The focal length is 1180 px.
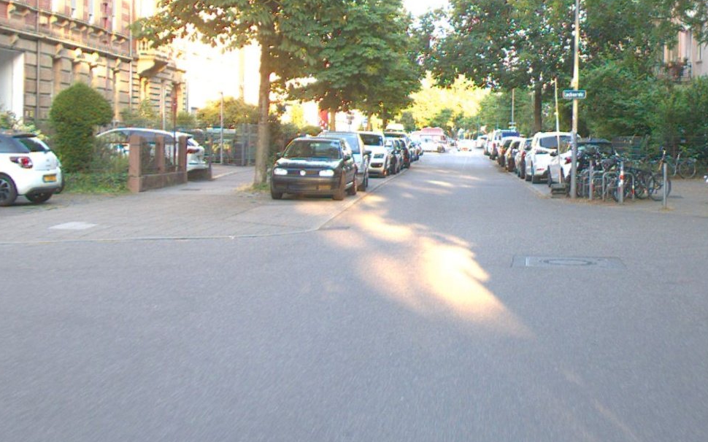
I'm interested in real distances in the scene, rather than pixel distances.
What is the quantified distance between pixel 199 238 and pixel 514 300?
8123 mm

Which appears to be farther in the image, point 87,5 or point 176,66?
point 176,66

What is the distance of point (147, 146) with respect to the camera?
107 feet

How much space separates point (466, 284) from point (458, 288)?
0.87 ft

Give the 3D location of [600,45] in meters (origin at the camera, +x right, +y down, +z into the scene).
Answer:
(11.67, -7.92, 54.87)

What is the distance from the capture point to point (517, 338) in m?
8.63

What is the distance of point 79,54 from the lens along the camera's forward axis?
46386 millimetres

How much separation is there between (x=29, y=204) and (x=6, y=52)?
62.5 feet

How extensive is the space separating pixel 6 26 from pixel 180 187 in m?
11.1

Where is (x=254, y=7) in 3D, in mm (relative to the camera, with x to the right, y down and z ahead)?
(-2405, -4914, 28709)

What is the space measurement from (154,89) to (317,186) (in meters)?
31.8

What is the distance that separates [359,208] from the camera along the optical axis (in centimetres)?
2501

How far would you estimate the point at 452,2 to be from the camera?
58.8 metres

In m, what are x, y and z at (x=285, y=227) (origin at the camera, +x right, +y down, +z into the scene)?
(-1.14, 0.10, 20.24)

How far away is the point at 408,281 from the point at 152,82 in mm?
47860

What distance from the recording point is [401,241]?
16.2 metres

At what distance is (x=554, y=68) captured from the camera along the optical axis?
2145 inches

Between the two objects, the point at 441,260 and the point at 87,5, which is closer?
the point at 441,260

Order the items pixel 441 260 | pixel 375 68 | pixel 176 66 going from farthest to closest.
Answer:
pixel 176 66 > pixel 375 68 > pixel 441 260

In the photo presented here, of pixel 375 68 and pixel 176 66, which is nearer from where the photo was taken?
pixel 375 68

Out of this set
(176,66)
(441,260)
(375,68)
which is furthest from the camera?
(176,66)

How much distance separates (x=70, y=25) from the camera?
1794 inches

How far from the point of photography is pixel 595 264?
1309 cm
